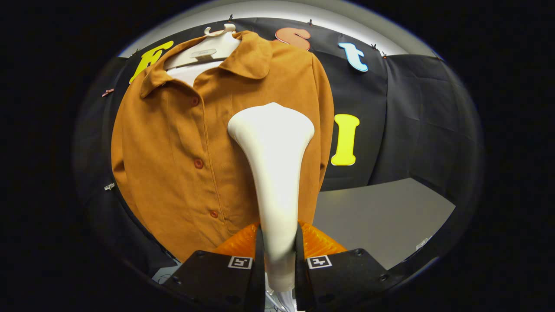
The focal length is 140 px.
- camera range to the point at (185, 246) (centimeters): 19.5
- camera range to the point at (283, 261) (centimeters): 10.3
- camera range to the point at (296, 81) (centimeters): 17.8
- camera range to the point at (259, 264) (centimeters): 6.6
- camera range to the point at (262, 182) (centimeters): 11.6
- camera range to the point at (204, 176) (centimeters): 18.2
